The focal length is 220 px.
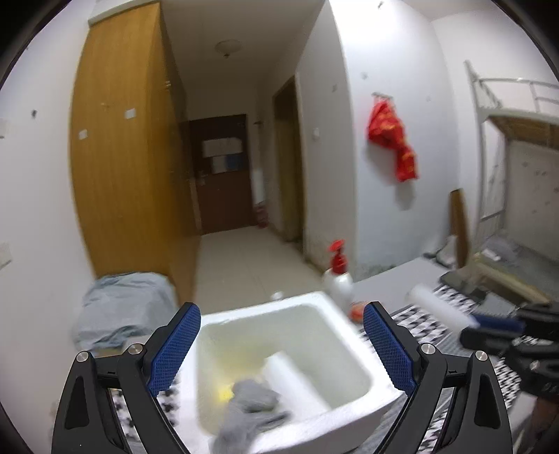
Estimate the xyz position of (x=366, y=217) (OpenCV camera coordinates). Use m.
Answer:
(0.595, -0.180, 1.420)

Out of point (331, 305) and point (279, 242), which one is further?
point (279, 242)

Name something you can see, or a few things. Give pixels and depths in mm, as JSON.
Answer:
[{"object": "hallway door", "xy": [224, 171], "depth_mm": 3458}, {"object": "foam box", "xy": [353, 349], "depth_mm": 174}]

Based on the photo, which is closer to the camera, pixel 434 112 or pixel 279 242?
pixel 434 112

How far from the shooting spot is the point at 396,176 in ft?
4.578

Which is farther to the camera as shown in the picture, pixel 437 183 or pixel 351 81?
pixel 437 183

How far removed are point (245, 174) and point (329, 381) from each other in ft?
12.150

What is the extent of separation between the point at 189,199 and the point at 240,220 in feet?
3.905

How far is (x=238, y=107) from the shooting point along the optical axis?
10.314 ft

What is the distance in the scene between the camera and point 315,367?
0.823 feet

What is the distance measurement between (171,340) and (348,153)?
58.65 inches

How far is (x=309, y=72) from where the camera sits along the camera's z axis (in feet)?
4.756

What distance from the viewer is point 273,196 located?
3.162 m

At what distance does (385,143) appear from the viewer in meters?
1.224

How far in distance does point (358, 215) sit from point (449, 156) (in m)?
1.392

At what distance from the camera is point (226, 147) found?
333.8 cm

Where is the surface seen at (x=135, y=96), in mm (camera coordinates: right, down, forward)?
(-848, -851, 813)

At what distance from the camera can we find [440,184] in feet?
5.284
